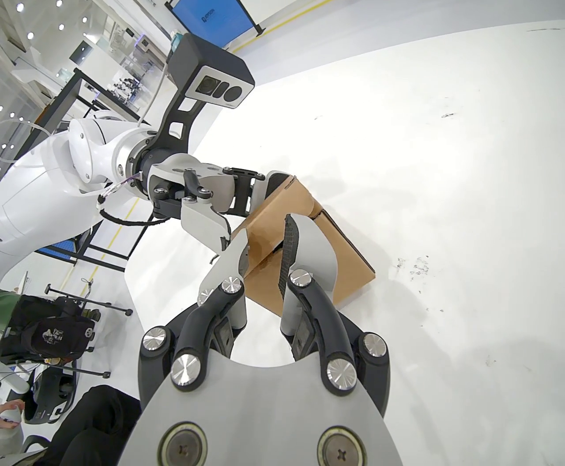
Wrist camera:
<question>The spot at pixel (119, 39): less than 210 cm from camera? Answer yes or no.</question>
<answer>No</answer>
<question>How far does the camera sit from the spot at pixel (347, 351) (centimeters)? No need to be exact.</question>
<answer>~6 cm</answer>
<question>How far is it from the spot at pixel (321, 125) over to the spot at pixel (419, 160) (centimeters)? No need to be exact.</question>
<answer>~16 cm</answer>
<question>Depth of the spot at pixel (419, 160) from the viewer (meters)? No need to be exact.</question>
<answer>~0.20 m</answer>
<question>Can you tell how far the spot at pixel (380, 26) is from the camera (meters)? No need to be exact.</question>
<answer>~1.43 m</answer>
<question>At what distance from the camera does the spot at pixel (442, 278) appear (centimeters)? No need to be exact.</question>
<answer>~15 cm</answer>
